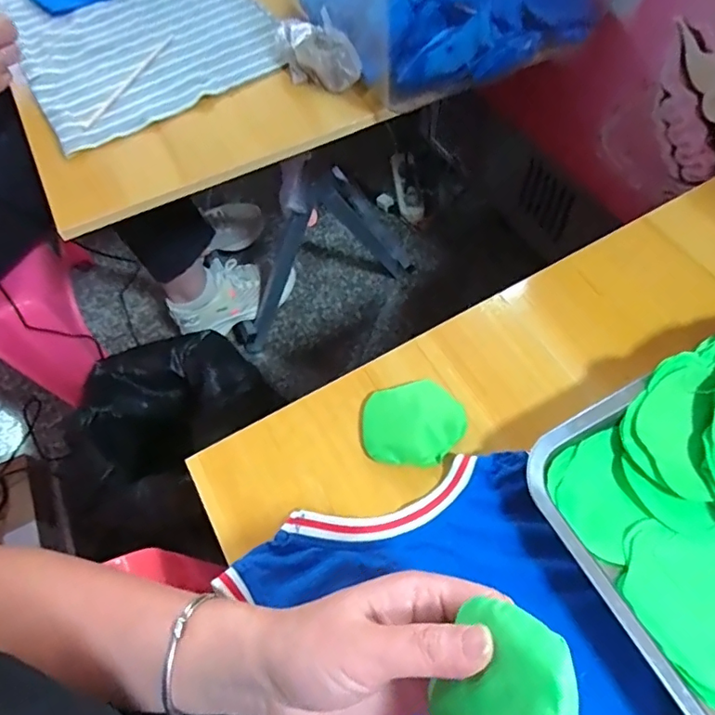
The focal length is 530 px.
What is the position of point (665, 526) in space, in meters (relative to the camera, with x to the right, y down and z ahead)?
(0.209, 0.115, 0.361)

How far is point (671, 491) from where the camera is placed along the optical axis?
0.367 meters

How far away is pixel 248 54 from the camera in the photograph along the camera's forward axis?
621 mm

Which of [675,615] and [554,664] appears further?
[675,615]

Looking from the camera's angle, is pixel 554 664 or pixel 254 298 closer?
pixel 554 664

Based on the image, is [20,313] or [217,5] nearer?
[217,5]

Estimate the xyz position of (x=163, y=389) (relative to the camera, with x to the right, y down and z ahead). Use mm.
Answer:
(-288, 48, 790)

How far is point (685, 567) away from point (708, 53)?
54.0 centimetres

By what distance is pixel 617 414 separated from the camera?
374 millimetres

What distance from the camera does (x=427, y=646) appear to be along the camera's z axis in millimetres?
209

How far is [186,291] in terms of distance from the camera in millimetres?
915

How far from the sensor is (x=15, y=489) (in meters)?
0.802

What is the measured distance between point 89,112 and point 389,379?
451 mm

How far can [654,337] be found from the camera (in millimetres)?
456

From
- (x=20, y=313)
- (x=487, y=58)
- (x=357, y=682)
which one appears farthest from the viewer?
(x=20, y=313)

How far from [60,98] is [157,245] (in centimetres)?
28.2

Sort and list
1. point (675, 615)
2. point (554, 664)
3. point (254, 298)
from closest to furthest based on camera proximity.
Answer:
point (554, 664)
point (675, 615)
point (254, 298)

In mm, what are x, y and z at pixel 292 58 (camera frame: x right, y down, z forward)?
(-74, -343, 608)

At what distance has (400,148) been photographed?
1.225 meters

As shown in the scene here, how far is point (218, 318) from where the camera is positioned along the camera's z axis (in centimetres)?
96.9

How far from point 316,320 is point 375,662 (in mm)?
900

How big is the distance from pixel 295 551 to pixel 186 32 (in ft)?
2.062

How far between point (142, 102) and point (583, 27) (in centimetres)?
50.7
